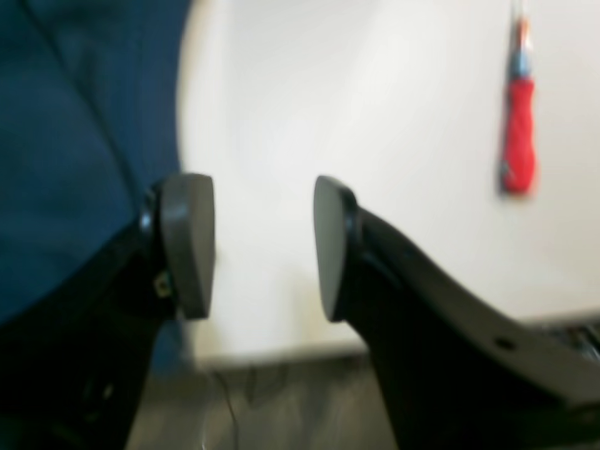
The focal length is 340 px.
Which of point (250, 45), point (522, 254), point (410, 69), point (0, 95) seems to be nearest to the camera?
point (0, 95)

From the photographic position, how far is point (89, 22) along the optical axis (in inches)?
5.43

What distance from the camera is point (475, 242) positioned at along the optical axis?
27.5 cm

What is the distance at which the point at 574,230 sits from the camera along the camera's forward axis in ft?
1.099

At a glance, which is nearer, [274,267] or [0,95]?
[0,95]

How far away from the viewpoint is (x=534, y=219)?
1.001ft

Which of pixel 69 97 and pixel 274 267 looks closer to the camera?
pixel 69 97

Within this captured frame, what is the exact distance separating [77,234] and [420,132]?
213mm

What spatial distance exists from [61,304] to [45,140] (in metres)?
0.115

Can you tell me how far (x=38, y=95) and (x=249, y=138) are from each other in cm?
9.7

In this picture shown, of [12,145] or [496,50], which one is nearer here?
[12,145]

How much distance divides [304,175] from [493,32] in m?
0.182

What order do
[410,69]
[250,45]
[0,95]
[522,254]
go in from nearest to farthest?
[0,95] < [250,45] < [410,69] < [522,254]

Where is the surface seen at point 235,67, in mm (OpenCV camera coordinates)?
(-34, -81, 174)

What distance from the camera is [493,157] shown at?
273mm

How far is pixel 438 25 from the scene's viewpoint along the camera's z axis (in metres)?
0.234

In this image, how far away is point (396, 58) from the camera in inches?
8.71

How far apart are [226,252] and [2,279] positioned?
0.103 m

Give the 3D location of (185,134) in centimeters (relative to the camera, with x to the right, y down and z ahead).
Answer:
(-5.8, -4.6, 16.7)

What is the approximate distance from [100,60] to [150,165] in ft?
0.162

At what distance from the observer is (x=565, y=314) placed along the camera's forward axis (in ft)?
1.134

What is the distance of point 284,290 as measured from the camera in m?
0.204

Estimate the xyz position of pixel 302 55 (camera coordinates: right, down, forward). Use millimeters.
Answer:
(1, -94, 192)
